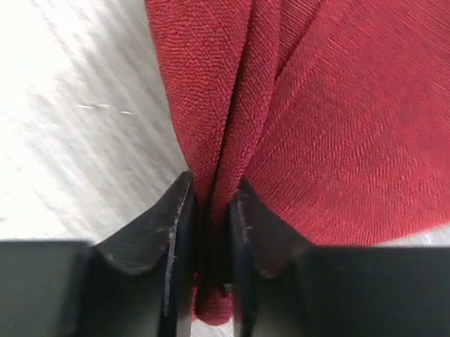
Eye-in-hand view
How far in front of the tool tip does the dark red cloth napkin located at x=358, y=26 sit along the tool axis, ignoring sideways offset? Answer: 3 cm
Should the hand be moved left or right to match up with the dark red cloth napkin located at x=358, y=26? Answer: right
